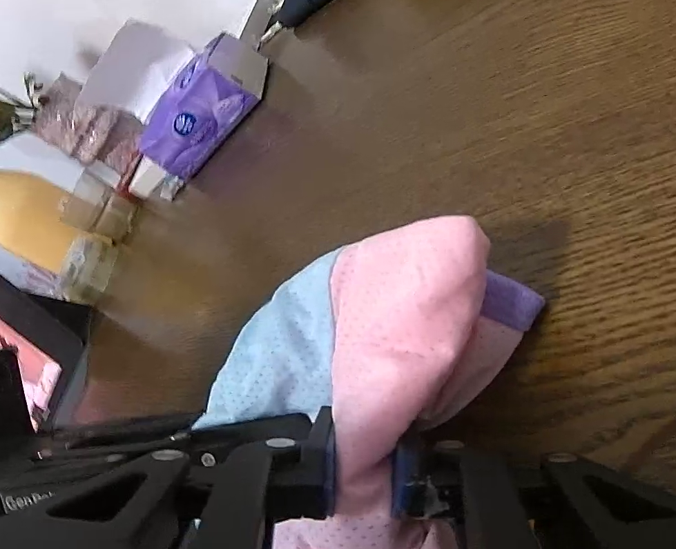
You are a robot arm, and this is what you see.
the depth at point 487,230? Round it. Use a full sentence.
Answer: Relative to the camera, point 487,230 sits at a depth of 0.18 m.
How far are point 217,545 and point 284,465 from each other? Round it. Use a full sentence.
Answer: Measured point to point, point 217,545 and point 284,465 are 0.04 m apart.
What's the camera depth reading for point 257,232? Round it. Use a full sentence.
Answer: The distance from the camera to point 257,232 is 0.33 m.
